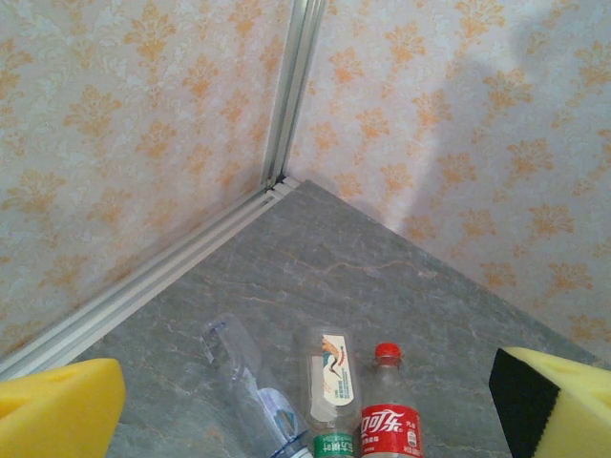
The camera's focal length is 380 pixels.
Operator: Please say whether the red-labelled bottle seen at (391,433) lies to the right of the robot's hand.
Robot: Yep.
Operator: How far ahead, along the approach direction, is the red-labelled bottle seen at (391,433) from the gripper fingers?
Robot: Around 17.6 centimeters.
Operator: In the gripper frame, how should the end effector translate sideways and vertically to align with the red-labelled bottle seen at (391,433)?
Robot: 8.6 centimeters to the right, 26.9 centimeters down.
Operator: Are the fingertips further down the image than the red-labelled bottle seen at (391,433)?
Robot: Nope.
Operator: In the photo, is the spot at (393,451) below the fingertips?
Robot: Yep.
